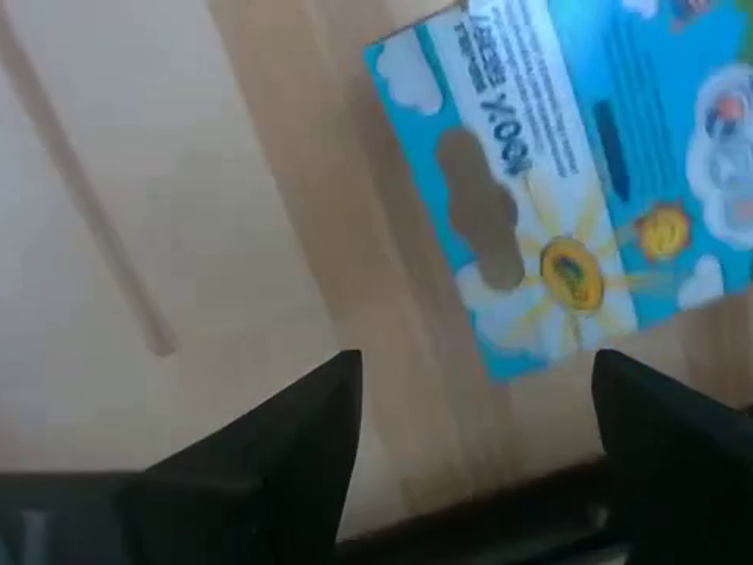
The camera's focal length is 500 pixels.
Operator: Is the packet located at (x=628, y=173) located on the left relative to the gripper in this image? Format: JSON
Robot: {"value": false}
Operator: Which way, up or down in its own camera frame, should the end effector shift to point directly at the packet located at (x=628, y=173)? Format: JSON
Robot: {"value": "up"}
Operator: Distance the end effector must still advance to draw even with the packet located at (x=628, y=173) (cm)? Format: JSON
Robot: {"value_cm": 0.7}
